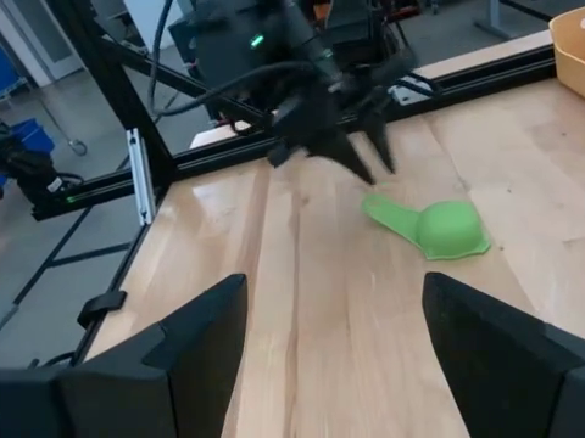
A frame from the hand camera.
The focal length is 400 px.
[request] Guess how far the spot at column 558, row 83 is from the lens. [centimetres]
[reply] about 52.7 centimetres
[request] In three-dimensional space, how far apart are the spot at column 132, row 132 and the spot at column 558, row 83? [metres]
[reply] about 0.614 metres
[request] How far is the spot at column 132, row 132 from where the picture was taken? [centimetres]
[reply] about 60.8 centimetres
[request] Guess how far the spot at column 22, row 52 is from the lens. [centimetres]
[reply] about 462.3 centimetres
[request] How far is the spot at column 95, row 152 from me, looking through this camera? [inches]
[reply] about 130.5 inches
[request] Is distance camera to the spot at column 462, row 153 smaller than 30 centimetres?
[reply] no
